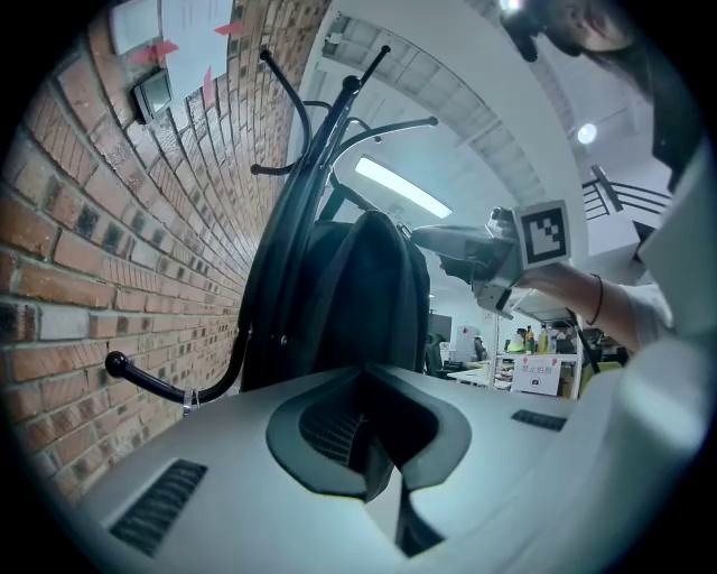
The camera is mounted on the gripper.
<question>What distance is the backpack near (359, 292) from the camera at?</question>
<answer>16.9 cm</answer>
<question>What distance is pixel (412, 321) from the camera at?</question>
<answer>16.5 cm</answer>
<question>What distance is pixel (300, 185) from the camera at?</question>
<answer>19.5 cm</answer>
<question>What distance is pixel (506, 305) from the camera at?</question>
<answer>18.8 cm</answer>
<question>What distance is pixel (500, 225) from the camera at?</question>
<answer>16.7 cm</answer>
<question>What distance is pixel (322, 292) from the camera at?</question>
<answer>17.5 cm</answer>
